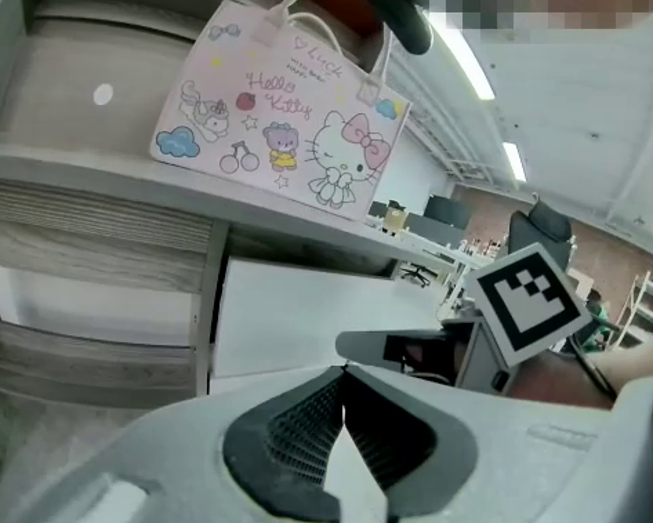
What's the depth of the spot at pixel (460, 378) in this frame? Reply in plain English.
10 centimetres from the camera.
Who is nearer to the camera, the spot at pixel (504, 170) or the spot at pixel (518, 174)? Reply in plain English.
the spot at pixel (518, 174)
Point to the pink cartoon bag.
(283, 123)
